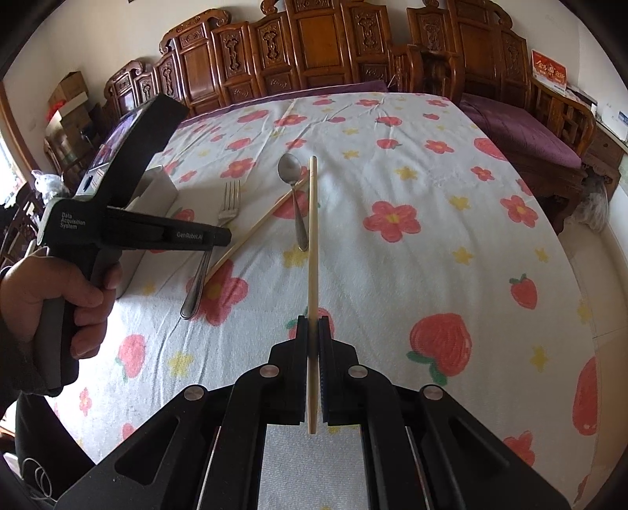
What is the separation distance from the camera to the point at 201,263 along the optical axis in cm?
22.3

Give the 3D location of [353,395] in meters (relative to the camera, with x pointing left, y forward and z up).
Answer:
(-0.014, 0.073, -0.044)

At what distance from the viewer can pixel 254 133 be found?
0.416m

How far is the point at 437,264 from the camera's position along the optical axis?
0.187 metres

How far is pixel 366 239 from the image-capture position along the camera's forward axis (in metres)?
0.214

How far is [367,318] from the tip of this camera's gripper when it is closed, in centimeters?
5.8

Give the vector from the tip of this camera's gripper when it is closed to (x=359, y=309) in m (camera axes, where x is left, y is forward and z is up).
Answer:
(-0.034, 0.048, 0.003)

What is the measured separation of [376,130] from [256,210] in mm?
245

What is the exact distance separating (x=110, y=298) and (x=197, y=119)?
130.4 cm

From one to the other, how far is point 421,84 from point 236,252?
2.225 feet

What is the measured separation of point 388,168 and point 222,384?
0.290 meters

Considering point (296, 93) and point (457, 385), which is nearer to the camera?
point (457, 385)

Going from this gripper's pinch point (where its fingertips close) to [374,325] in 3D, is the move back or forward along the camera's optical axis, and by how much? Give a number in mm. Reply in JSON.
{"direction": "forward", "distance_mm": 39}

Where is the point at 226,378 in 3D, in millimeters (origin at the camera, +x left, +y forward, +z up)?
(65, 160, -86)

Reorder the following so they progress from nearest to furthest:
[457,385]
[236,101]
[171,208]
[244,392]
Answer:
[244,392] < [457,385] < [171,208] < [236,101]

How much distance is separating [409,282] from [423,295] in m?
0.016

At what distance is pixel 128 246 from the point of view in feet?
0.349

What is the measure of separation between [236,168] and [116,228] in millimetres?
272

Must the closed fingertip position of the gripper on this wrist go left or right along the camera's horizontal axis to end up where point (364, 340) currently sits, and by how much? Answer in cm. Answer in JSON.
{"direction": "right", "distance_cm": 3.6}

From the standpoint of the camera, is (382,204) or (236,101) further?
(236,101)

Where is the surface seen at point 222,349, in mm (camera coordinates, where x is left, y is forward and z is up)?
(72, 175, -68)

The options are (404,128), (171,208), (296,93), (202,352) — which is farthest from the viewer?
(296,93)

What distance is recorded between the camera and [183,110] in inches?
4.67

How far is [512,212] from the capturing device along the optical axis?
20.4 cm

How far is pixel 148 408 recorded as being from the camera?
14.7 centimetres

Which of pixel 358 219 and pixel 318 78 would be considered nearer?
pixel 358 219

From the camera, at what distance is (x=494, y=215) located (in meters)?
0.206
